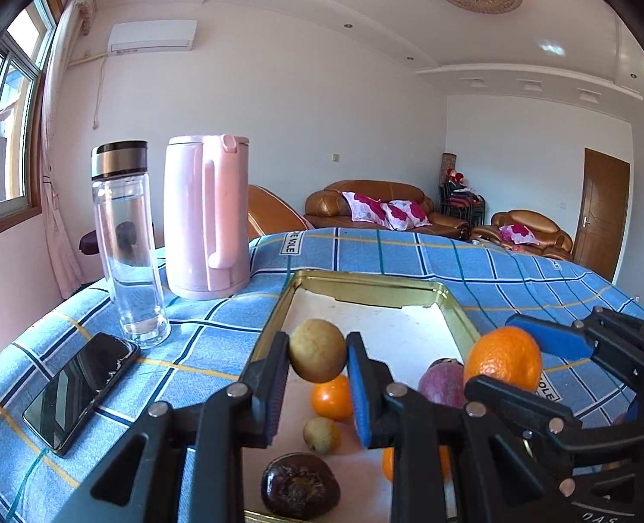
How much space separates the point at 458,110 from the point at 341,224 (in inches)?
141.04

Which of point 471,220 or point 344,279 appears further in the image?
point 471,220

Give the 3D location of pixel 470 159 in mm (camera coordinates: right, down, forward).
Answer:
(2554, -1788, 3791)

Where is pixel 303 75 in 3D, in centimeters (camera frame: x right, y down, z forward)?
(-19.2, -201.0, 232.0)

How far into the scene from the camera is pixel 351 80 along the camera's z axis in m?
2.67

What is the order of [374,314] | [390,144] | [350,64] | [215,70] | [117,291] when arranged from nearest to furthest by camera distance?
[117,291] < [374,314] < [215,70] < [350,64] < [390,144]

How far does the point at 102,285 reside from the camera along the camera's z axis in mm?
290

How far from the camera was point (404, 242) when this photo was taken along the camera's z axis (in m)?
0.48

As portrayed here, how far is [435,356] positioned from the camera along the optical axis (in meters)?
0.25

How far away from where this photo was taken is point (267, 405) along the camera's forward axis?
71 mm

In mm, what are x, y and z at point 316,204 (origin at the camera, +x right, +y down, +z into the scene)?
(-52, -591, 2677)

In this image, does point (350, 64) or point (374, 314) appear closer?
point (374, 314)

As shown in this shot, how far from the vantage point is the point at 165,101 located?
1.67 m

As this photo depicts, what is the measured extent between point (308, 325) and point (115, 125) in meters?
2.49

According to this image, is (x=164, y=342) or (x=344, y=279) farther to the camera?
(x=344, y=279)

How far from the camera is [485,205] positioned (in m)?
3.71

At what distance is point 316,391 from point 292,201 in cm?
268.7

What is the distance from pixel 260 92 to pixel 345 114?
1082mm

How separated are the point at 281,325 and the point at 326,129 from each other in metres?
2.90

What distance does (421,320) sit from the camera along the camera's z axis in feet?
1.03

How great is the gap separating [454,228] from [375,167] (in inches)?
51.18

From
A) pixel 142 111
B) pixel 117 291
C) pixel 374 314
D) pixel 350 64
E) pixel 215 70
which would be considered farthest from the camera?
pixel 350 64

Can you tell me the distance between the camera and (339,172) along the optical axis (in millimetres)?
2971
